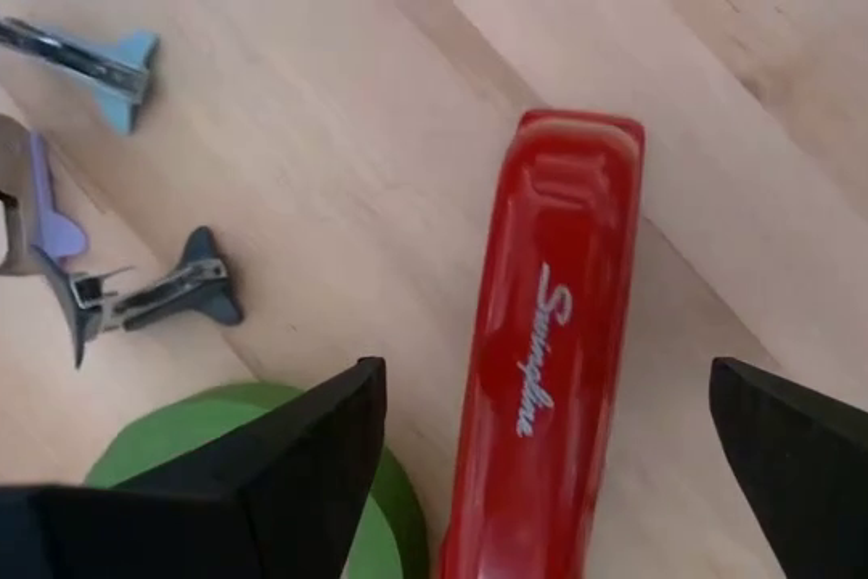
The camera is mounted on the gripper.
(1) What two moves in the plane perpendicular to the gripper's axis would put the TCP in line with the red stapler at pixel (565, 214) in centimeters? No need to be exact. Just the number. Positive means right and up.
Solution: 0, 3
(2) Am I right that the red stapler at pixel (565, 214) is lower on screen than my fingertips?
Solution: no
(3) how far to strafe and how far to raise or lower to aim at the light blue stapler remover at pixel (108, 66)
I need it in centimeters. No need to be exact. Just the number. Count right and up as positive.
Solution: -15, 7
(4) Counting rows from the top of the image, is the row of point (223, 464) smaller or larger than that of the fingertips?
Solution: larger
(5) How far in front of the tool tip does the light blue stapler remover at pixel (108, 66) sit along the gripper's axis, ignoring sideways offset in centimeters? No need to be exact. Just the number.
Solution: 9
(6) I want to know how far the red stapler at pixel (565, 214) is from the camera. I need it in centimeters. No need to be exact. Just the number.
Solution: 11
